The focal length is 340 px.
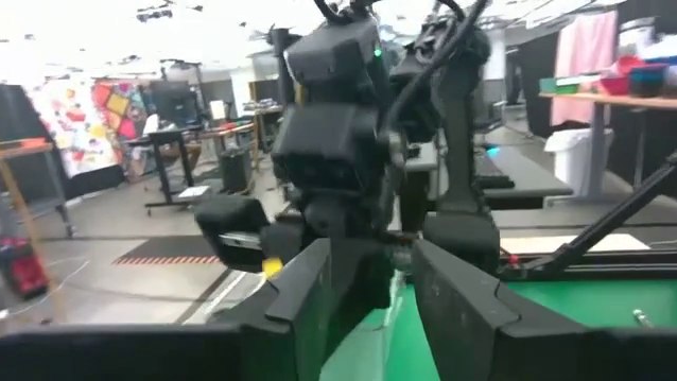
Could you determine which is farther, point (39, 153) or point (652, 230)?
point (39, 153)

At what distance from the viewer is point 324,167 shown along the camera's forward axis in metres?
0.19

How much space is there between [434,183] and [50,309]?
2.72 meters

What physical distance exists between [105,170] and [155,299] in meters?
3.69

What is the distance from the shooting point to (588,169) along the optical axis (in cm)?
295.7

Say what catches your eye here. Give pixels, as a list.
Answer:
- crayon (271,264)

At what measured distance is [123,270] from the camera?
2.74m

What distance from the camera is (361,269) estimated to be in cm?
19.2

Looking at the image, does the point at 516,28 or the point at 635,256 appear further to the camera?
the point at 516,28

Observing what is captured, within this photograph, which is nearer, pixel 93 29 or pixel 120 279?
pixel 120 279

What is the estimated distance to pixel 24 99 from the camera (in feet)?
13.69

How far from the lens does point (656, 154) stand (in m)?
2.49

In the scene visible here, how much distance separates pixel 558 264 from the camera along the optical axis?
0.58 meters

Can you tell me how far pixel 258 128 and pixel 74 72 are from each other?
8.501 feet

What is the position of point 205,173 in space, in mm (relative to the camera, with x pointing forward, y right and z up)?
(4930, -1906, 242)

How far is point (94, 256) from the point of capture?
3.08 metres

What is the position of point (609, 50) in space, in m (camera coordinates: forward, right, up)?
(3.306, 2.644, 1.366)

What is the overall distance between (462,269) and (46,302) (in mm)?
3183
